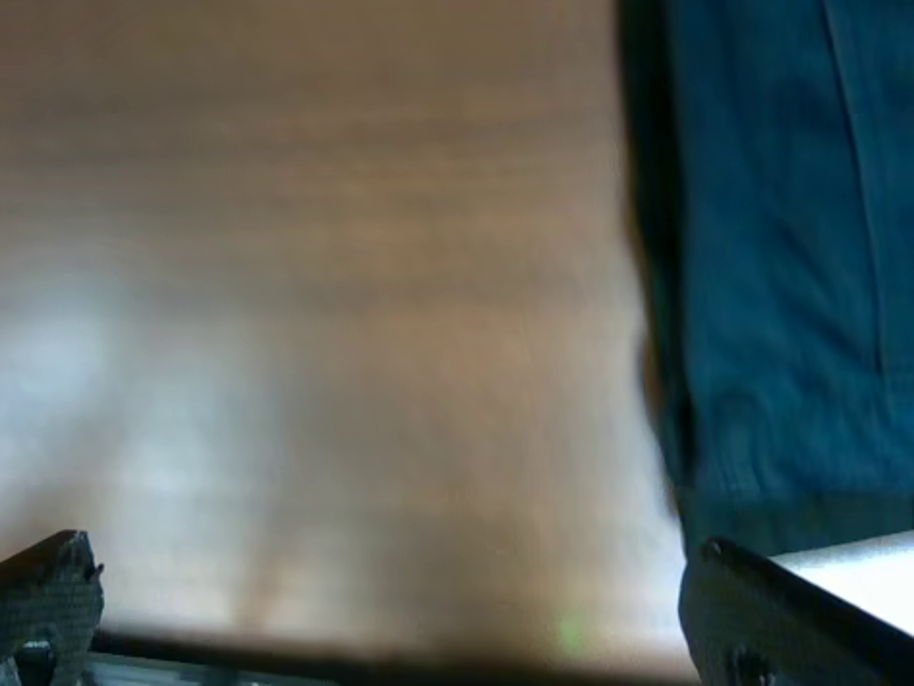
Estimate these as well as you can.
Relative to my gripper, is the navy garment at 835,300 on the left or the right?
right
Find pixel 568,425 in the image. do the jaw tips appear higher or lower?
lower
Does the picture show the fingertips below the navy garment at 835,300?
yes
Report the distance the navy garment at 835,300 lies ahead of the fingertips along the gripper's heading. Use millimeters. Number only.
135
